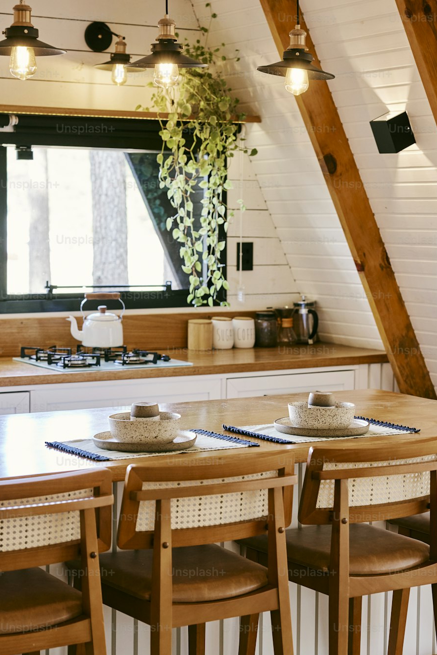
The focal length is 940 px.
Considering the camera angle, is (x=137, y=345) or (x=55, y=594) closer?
(x=55, y=594)

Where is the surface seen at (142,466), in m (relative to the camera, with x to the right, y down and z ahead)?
(-0.17, 0.31, 2.11)

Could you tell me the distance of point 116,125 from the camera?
15.7 feet

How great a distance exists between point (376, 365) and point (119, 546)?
298 cm

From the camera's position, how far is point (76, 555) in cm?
212

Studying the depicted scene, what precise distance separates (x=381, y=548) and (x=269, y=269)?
9.76 ft

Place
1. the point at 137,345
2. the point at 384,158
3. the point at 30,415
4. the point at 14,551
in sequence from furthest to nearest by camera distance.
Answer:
the point at 137,345, the point at 384,158, the point at 30,415, the point at 14,551

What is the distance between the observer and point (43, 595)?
213 cm

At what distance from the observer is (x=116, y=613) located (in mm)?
2622

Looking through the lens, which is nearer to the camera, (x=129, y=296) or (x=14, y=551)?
(x=14, y=551)

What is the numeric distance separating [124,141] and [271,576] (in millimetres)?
3083

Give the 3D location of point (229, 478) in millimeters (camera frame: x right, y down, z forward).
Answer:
(26, 365, 2277)

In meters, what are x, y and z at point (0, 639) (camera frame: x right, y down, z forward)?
(-0.46, 0.66, 1.99)

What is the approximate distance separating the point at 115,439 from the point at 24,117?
239 cm

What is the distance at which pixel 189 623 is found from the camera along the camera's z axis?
2.19 metres

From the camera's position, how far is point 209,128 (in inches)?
189

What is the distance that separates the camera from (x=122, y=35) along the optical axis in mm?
4778

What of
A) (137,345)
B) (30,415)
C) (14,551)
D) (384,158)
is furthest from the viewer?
(137,345)

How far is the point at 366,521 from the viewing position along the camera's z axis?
244 cm

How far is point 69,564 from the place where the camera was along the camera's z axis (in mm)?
2428

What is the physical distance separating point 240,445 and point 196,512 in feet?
1.57

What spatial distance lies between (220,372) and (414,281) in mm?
1037

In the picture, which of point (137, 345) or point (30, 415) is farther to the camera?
point (137, 345)
